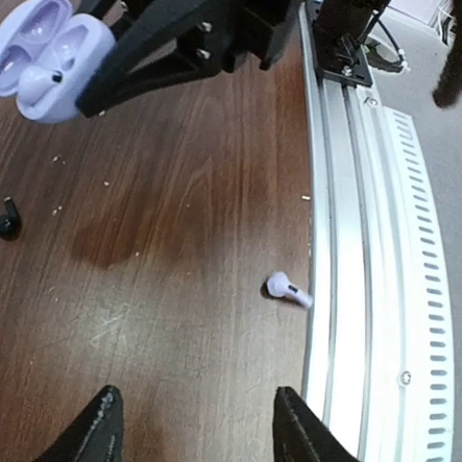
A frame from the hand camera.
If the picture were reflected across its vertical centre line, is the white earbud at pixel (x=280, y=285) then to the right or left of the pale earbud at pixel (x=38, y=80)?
left
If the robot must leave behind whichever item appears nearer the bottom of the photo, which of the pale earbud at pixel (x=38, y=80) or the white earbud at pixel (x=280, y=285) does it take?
the pale earbud
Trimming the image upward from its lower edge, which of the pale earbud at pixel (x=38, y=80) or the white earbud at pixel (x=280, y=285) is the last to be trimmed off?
the pale earbud
